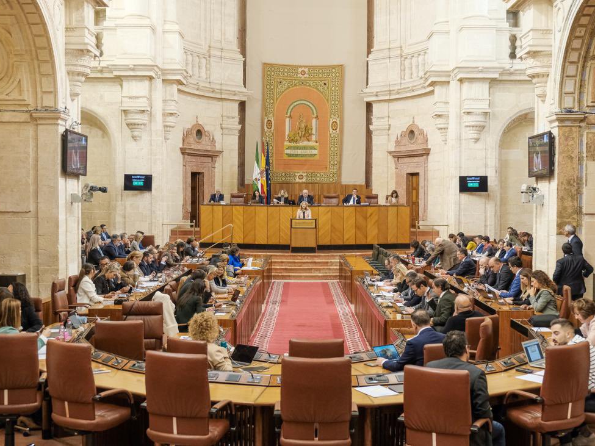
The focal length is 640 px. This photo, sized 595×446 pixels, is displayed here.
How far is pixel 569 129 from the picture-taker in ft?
32.8

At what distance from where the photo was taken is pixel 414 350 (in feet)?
16.7

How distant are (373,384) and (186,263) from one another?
8.93 metres

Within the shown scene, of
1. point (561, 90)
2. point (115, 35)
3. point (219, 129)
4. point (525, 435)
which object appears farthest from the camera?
point (219, 129)

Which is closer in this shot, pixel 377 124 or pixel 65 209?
pixel 65 209

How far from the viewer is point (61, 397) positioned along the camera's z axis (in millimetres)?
4543

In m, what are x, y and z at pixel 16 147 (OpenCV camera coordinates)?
(-4.39, -1.18, 10.03)

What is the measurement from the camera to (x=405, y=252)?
58.9ft

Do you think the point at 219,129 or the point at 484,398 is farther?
the point at 219,129

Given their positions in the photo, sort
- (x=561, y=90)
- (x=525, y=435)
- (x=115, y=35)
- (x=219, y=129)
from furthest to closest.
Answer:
(x=219, y=129), (x=115, y=35), (x=561, y=90), (x=525, y=435)

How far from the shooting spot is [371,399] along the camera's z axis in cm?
432

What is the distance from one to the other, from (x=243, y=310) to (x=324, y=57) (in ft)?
53.2

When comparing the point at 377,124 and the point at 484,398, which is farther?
the point at 377,124

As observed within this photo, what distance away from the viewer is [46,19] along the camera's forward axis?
9.44 meters

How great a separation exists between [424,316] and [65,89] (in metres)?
7.53

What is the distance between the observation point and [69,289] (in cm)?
896

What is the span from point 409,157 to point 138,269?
12477 millimetres

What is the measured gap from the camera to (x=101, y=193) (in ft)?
60.9

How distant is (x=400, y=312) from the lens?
7.89 meters

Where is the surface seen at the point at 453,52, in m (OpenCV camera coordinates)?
(4.44, -4.88, 18.21)

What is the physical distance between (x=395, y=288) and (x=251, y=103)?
1449 cm

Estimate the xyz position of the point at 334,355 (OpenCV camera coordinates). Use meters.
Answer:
(0.29, 1.04, 5.02)

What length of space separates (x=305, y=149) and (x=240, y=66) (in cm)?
371
